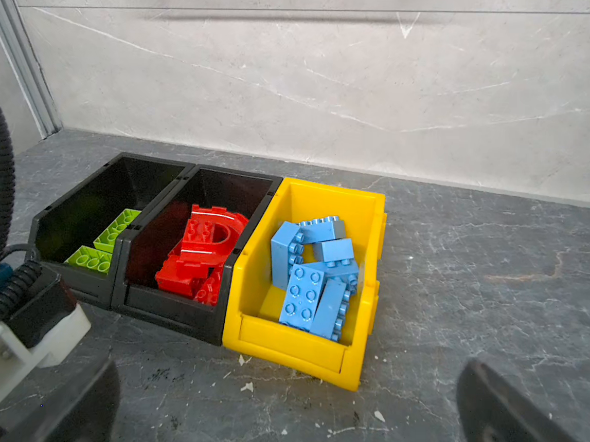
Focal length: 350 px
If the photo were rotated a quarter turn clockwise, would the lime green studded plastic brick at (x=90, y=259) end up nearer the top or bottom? Top.
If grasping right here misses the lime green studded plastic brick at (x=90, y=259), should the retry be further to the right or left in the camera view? Left.
